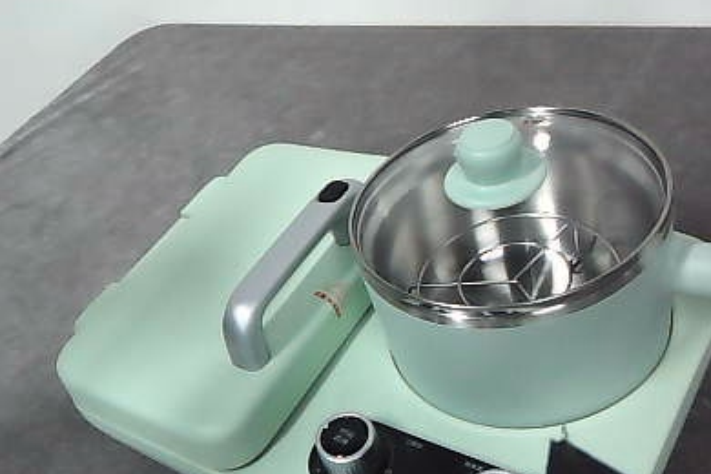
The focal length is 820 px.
[request] Would the lid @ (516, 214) be on the left or right hand side of a person facing the camera head-on? Format: JSON
[reply] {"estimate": "left"}
[request] If someone wrote a plus sign in front of their answer for the length of the lid minus the length of the mint-green knob, did they err? Format: JSON
[reply] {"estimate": "no"}
[request] If only a small saucer is free to put one down on, which would fit on it less easily, the mint-green knob or the lid? Format: JSON
[reply] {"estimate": "the lid"}
